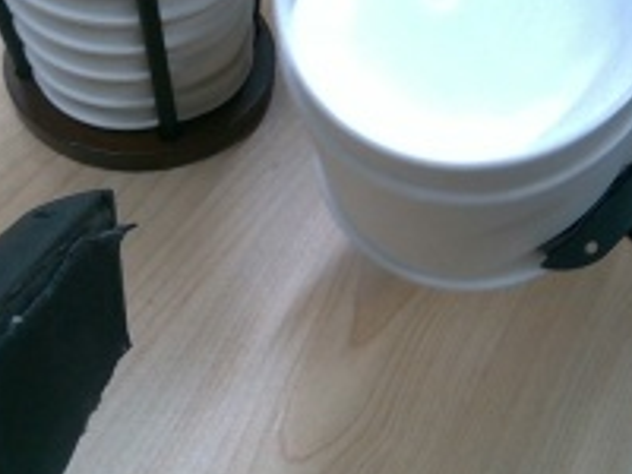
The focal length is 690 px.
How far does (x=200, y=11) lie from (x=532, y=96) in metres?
0.132

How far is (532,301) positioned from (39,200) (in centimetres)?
17.9

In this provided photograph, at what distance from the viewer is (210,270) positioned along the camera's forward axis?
238mm

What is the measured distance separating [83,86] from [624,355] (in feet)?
0.679

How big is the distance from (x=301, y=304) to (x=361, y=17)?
128 mm

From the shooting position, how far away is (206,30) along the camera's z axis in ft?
0.739

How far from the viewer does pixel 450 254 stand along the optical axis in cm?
15.9

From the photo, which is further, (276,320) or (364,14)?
(276,320)

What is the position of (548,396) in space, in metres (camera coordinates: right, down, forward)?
(0.075, 0.051, 0.226)

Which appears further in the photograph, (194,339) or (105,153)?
(105,153)

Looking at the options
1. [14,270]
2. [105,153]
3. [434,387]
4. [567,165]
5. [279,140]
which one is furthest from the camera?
[279,140]

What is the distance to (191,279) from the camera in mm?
236

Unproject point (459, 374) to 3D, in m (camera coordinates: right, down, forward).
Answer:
(0.047, 0.044, 0.227)

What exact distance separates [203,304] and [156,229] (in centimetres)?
3.5

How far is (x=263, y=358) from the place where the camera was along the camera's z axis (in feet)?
0.734

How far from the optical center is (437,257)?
0.163 meters

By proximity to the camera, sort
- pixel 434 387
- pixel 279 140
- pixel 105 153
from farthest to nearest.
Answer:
1. pixel 279 140
2. pixel 105 153
3. pixel 434 387

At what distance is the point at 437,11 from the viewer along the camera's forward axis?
123 mm

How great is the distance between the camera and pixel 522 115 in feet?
0.390

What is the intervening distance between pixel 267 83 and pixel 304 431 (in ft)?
0.439

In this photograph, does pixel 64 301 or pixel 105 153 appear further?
pixel 105 153

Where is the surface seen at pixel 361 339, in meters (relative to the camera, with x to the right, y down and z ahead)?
(0.015, 0.034, 0.230)

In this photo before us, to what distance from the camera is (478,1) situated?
122 millimetres
